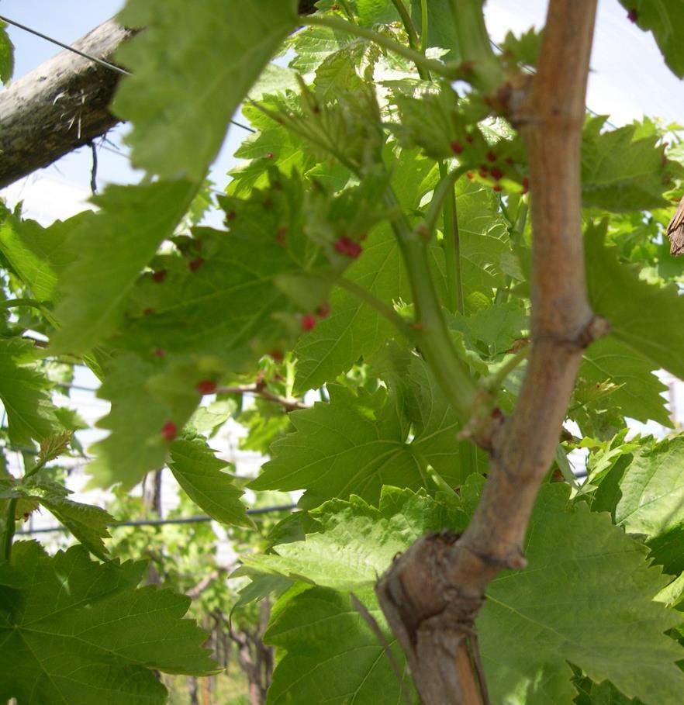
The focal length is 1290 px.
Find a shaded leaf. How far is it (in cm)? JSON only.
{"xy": [112, 257], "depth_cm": 45.7}
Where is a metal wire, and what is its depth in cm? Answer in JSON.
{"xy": [168, 520], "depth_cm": 314.8}
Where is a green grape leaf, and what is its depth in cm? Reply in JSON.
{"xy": [247, 284], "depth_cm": 49.9}
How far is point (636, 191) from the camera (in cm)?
51.5
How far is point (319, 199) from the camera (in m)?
0.471
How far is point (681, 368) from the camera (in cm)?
50.4
